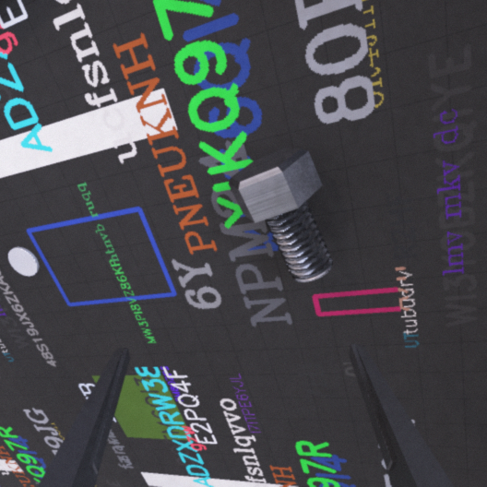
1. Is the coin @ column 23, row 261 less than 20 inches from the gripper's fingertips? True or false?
True.
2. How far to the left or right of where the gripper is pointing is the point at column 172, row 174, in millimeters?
31 to the left
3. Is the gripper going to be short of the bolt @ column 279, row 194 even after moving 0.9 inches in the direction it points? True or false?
True.
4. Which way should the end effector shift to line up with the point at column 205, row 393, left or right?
left
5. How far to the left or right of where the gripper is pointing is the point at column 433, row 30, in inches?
3 to the right
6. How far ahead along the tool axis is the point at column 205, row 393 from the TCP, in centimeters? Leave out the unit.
8
